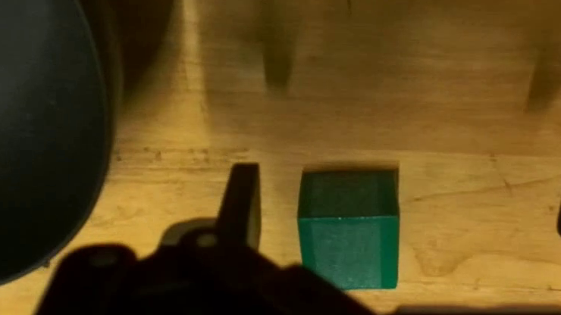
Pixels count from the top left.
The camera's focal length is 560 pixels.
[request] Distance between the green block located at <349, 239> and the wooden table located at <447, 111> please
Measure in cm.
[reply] roughly 5.8 centimeters
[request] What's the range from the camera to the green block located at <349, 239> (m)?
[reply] roughly 0.200 meters
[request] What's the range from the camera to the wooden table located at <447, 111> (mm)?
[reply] roughly 193 millimeters
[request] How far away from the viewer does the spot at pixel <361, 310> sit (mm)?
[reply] roughly 86 millimeters
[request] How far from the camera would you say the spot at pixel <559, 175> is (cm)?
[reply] roughly 20.1 centimeters
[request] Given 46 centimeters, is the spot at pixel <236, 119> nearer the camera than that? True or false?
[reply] true
